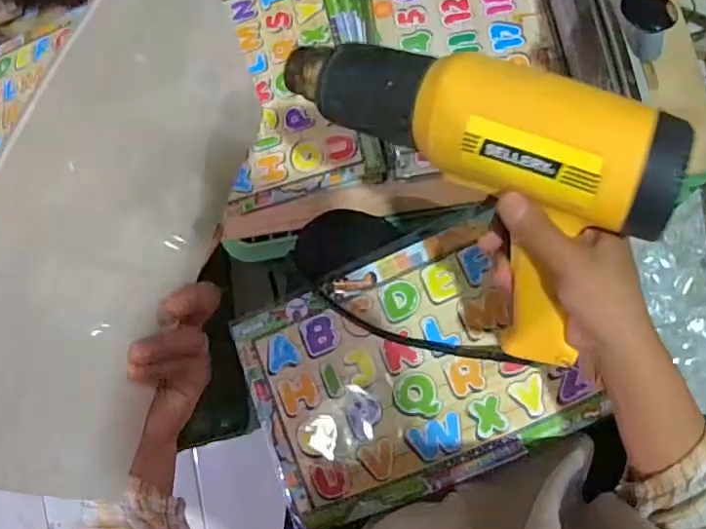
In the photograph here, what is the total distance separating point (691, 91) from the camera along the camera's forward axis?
23.01 inches

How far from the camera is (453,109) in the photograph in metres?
0.300

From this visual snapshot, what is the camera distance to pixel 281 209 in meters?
0.672

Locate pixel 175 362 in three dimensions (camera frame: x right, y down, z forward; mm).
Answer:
(-110, 61, 359)

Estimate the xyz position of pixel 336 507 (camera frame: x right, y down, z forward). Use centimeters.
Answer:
(-1.4, 21.5, 50.0)

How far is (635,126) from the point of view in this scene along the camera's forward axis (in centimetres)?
27.0

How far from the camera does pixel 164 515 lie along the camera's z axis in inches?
14.19

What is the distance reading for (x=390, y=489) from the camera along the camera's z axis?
496 mm

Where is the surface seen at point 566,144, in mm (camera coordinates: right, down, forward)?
(106, -60, 281)

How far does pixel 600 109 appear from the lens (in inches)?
10.83

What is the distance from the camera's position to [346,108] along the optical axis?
0.341m

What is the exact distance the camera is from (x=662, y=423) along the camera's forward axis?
321 mm
